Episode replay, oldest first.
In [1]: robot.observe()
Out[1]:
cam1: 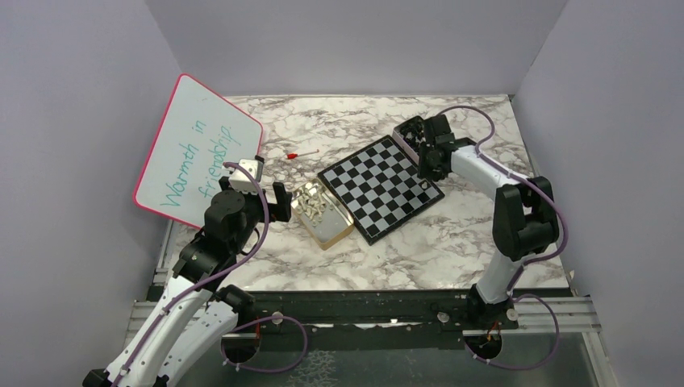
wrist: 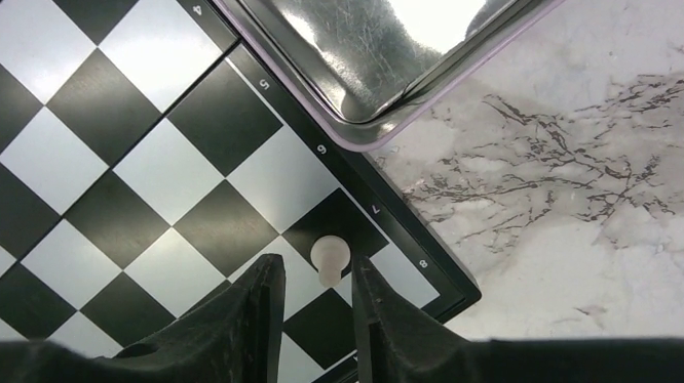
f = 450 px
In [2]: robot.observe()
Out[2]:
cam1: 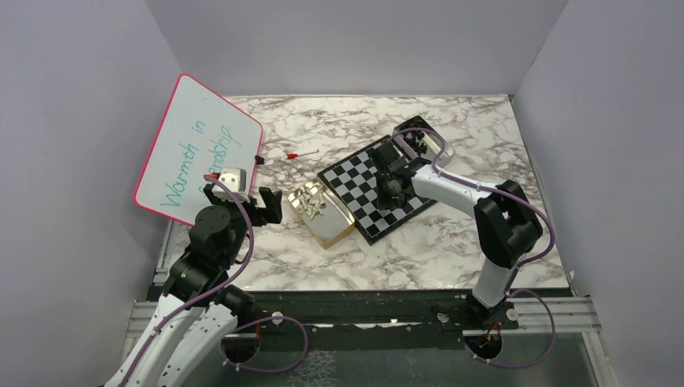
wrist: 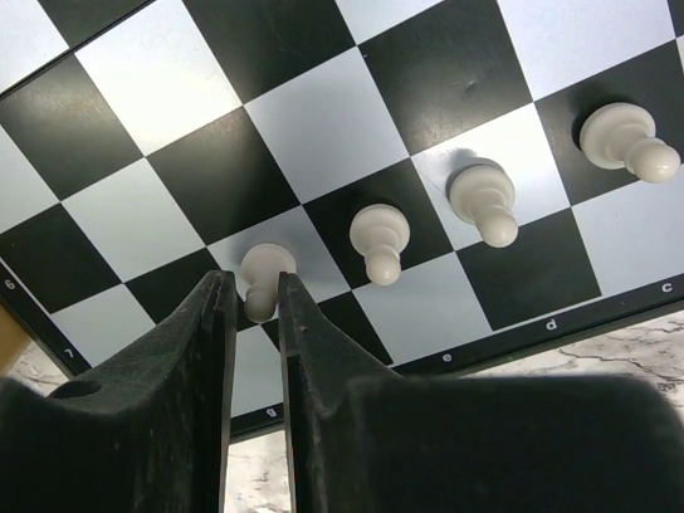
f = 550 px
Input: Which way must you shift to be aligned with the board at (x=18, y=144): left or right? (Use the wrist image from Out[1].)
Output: I'd say left.
